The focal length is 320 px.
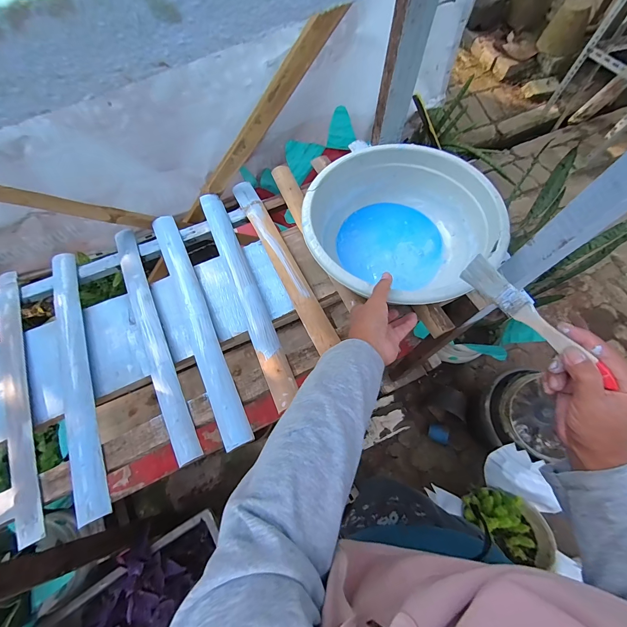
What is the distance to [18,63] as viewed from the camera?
6.7 centimetres

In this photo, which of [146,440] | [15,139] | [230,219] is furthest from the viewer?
[15,139]

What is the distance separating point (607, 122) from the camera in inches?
77.83

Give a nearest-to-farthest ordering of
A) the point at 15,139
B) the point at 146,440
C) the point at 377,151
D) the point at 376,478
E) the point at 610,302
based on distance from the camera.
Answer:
the point at 146,440, the point at 377,151, the point at 15,139, the point at 376,478, the point at 610,302

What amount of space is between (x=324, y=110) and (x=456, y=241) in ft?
2.349

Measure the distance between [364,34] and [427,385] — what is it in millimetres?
1170

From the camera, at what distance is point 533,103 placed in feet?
6.297

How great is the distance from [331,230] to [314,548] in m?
0.483

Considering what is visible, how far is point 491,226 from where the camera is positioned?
49.3 cm

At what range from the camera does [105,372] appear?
539 mm

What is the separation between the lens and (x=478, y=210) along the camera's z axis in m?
0.521

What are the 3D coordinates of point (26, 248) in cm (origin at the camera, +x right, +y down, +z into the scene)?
(-95.6, -21.6, 106.2)

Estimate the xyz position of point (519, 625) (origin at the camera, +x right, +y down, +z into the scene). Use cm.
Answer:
(12.3, 18.7, 19.1)

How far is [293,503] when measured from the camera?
23.5 centimetres

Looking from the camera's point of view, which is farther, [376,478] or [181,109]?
[376,478]

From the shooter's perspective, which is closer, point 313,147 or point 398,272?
point 398,272

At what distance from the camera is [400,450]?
1191 millimetres

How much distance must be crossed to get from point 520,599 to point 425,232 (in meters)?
0.518

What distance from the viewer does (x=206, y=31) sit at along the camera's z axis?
7.7cm

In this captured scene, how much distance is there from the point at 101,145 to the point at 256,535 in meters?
1.089

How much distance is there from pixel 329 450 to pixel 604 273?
186.0 cm

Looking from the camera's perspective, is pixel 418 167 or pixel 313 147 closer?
pixel 418 167

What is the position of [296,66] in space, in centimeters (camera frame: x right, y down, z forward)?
(-2.8, -40.0, 51.7)
